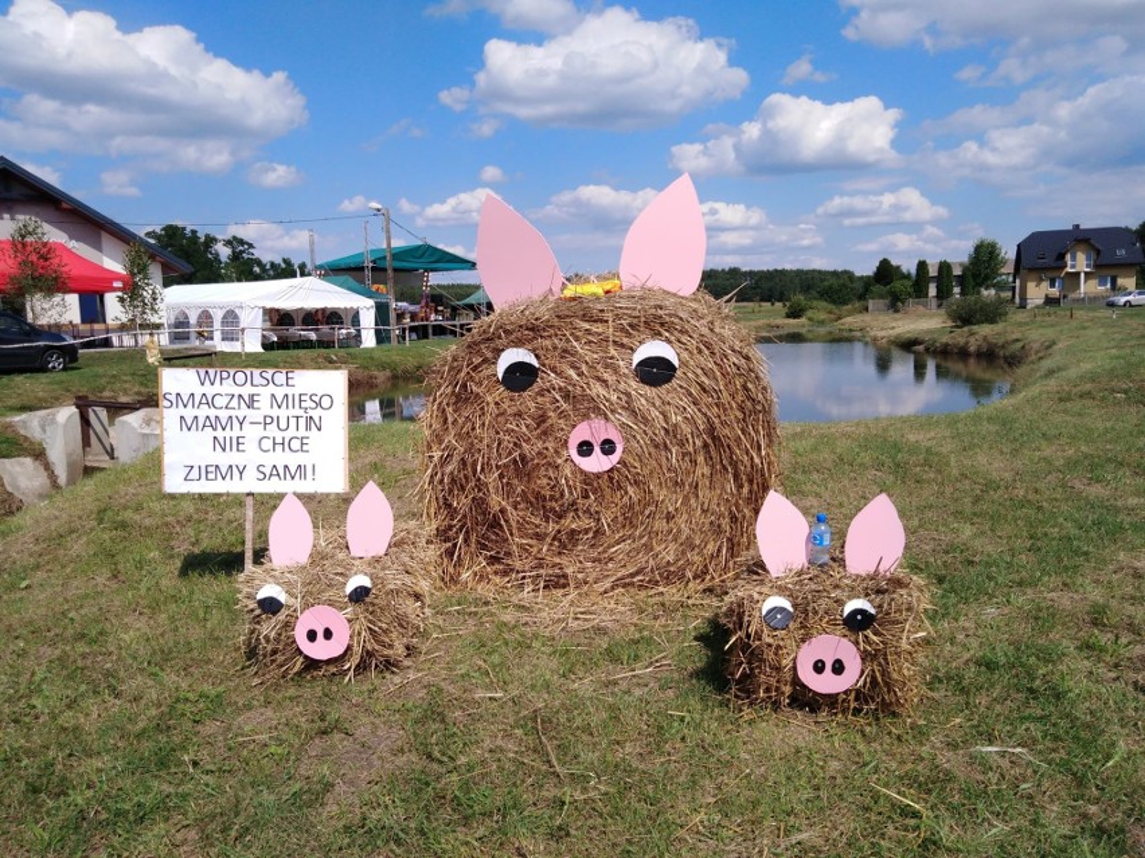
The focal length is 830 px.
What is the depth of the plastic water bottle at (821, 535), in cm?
386.1
